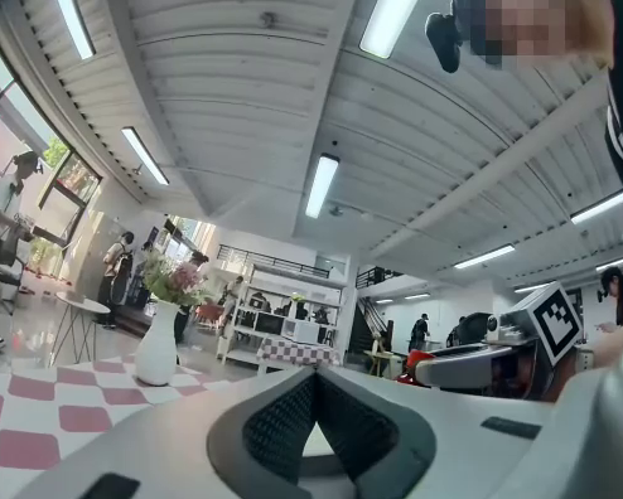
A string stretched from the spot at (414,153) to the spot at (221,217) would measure 4.00 m.
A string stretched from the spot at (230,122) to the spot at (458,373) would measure 2.76 m.
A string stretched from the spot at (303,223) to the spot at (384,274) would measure 3.45 m.
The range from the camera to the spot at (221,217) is 4.23 m.
